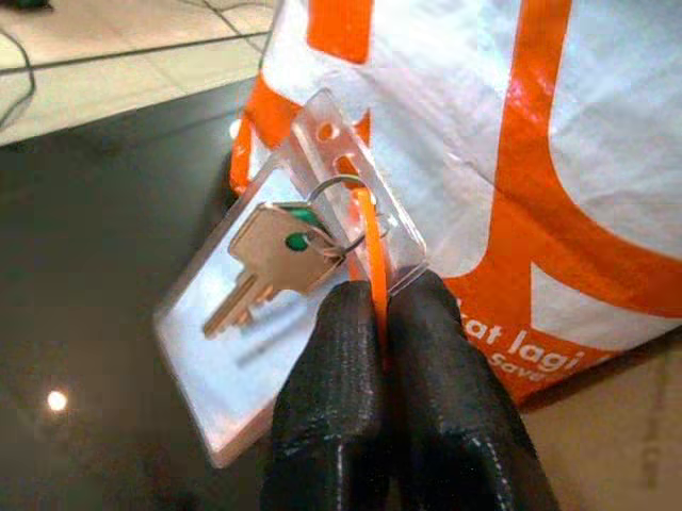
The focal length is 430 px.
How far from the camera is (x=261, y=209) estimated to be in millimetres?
113

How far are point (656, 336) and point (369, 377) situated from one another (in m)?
0.228

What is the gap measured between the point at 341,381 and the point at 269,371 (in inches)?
3.24

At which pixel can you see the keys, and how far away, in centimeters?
(266, 262), 12.0 centimeters

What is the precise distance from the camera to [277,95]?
0.283 meters

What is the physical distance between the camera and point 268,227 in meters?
0.115

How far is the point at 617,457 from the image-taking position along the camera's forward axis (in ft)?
0.598

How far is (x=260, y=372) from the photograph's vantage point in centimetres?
14.1

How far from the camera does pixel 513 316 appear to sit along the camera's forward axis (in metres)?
0.248

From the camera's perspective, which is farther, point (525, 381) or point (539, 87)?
point (525, 381)

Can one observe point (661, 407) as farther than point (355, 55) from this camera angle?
No

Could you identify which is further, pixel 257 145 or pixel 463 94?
pixel 257 145

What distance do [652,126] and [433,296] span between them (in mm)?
156

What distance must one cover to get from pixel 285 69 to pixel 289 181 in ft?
0.586

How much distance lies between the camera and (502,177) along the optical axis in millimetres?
216

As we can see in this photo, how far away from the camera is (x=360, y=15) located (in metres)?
0.230

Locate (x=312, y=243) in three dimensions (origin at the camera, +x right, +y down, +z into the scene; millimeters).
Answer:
(-7, -2, 112)

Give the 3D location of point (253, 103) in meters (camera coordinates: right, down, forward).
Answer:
(-0.062, -0.105, 0.306)
